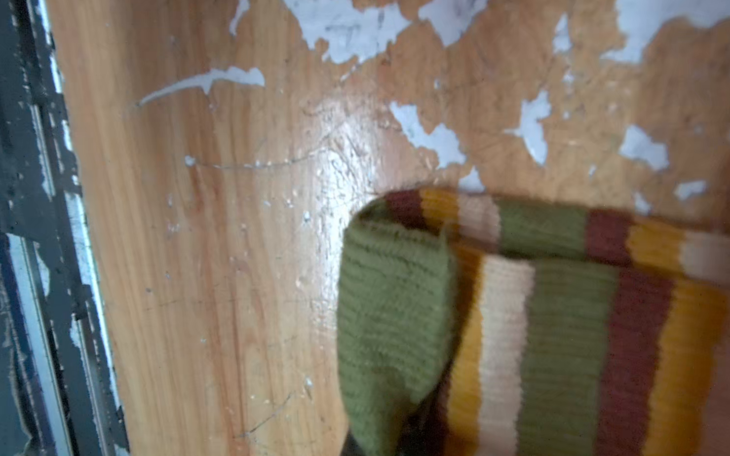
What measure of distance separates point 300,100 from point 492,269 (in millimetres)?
66

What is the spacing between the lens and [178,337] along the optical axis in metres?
0.13

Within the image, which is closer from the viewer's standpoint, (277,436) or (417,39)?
(417,39)

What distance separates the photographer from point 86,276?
150mm

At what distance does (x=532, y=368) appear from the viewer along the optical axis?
0.234 feet

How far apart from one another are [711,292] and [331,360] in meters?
0.09

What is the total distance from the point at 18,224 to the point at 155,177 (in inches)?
3.81

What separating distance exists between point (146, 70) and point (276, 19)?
2.02 inches

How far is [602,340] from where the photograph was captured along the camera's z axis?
0.07 meters

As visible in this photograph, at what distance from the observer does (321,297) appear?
102 millimetres

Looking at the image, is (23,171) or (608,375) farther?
(23,171)

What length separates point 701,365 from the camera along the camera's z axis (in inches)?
2.39

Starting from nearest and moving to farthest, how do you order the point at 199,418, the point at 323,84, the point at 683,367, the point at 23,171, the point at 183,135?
1. the point at 683,367
2. the point at 323,84
3. the point at 183,135
4. the point at 199,418
5. the point at 23,171

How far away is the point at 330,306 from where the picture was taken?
0.333 ft

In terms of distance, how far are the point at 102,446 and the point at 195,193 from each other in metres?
0.15

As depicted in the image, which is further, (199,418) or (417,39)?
(199,418)

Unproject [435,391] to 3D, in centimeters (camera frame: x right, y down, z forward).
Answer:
(1.7, 3.7, 7.8)

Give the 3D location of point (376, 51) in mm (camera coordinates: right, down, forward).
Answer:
(3, -42, 84)

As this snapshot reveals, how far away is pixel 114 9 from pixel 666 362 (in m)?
0.18

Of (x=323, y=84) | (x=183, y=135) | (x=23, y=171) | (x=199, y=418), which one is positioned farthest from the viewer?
(x=23, y=171)

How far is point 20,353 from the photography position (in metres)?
0.17

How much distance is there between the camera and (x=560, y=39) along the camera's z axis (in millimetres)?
69

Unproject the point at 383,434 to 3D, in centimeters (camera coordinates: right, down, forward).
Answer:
(0.4, 4.3, 7.3)
